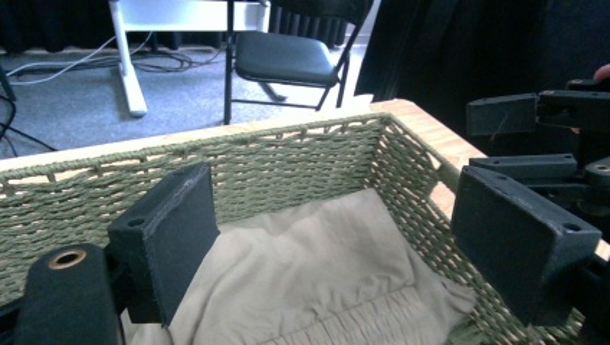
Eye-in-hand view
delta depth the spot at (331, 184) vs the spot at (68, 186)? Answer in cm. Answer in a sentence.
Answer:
Depth difference is 15.8 cm.
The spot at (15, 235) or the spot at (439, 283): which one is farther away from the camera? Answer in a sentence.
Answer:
The farther one is the spot at (439, 283).
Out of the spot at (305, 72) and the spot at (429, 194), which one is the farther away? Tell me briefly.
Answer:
Probably the spot at (305, 72).
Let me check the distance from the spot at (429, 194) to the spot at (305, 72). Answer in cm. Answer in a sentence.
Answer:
They're about 85.4 cm apart.
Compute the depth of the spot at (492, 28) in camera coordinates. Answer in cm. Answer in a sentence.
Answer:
It's roughly 122.7 cm from the lens.
